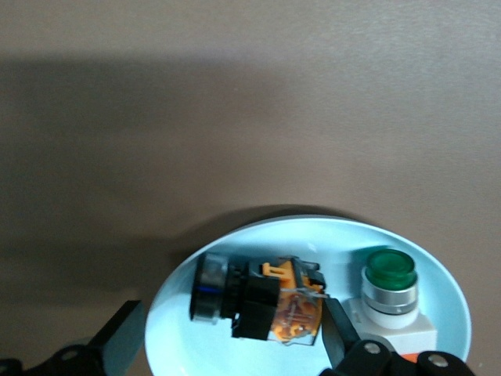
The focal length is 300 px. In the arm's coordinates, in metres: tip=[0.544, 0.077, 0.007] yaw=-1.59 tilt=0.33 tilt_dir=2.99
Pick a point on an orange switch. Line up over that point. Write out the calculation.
Orange switch: pixel (258, 301)
Where the gripper would land: (234, 306)
Offset right in the image ≈ 0.015 m
Offset up in the image ≈ 0.022 m
Image right, in the arm's axes = (cos(yaw), sin(yaw)) = (cos(-1.59), sin(-1.59)) = (-0.019, -1.000)
Image up, in the arm's axes = (-sin(yaw), cos(yaw)) = (1.000, -0.019)
Move = offset right · image right + offset up · image up = 0.015 · (-0.019, -1.000) + 0.022 · (1.000, -0.019) = (0.022, -0.015) m
New position = tip + move = (0.544, 0.077) + (0.022, -0.015) = (0.566, 0.062) m
Length of the move = √(0.022² + (-0.015)²) = 0.027 m
Lined up to begin with (within 0.02 m)? 0.027 ≥ 0.02, so no
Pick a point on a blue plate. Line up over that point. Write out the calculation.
Blue plate: pixel (437, 274)
Where the gripper would land: (234, 306)
Offset right in the image ≈ 0.105 m
Offset up in the image ≈ 0.021 m
Image right, in the arm's axes = (cos(yaw), sin(yaw)) = (cos(-1.59), sin(-1.59)) = (-0.019, -1.000)
Image up, in the arm's axes = (-sin(yaw), cos(yaw)) = (1.000, -0.019)
Move = offset right · image right + offset up · image up = 0.105 · (-0.019, -1.000) + 0.021 · (1.000, -0.019) = (0.019, -0.105) m
New position = tip + move = (0.544, 0.077) + (0.019, -0.105) = (0.563, -0.028) m
Length of the move = √(0.019² + (-0.105)²) = 0.107 m
Lined up to begin with (within 0.02 m)? 0.107 ≥ 0.02, so no
